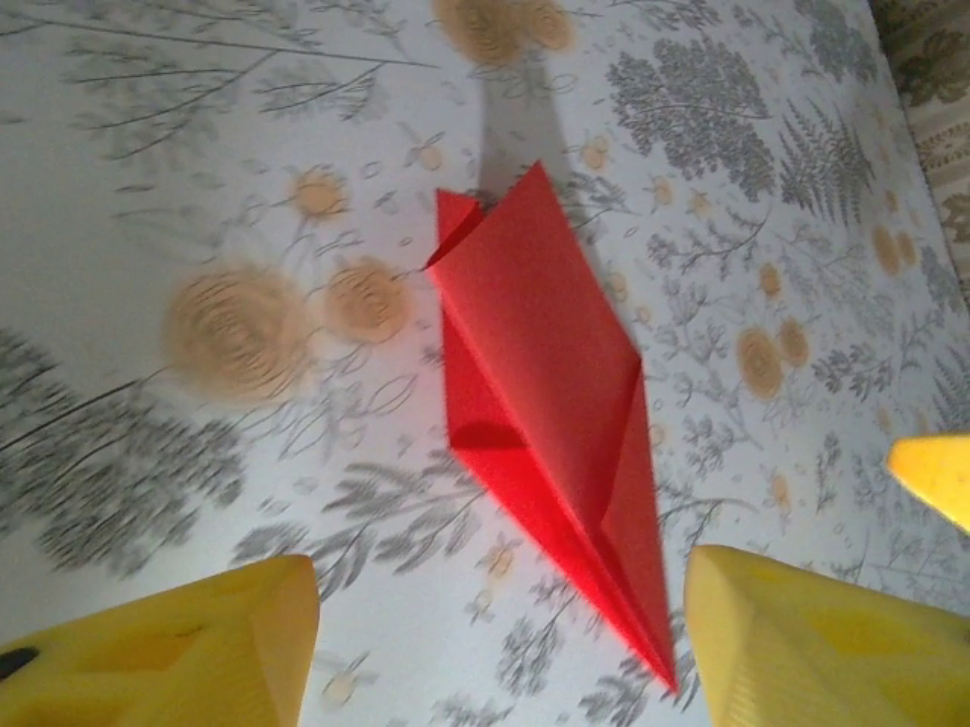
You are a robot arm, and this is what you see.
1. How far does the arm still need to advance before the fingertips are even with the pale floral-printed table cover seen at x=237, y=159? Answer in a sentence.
Depth-wise, along the approach, the pale floral-printed table cover seen at x=237, y=159 lies in front of the fingers by 11.9 cm.
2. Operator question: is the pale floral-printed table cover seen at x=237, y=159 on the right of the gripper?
no
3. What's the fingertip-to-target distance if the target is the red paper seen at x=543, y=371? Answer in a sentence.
Measured from the fingertips, the red paper seen at x=543, y=371 is 10.6 cm away.
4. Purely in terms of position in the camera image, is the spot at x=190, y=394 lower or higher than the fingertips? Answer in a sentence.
The spot at x=190, y=394 is higher in the camera image.
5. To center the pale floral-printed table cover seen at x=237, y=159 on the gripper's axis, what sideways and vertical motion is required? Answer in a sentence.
The sideways and vertical offset from the gripper's axis to the pale floral-printed table cover seen at x=237, y=159 is 8.0 cm to the left and 5.0 cm up.
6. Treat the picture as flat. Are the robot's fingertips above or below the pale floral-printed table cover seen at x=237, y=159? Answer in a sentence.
The robot's fingertips appear below the pale floral-printed table cover seen at x=237, y=159 in the picture.
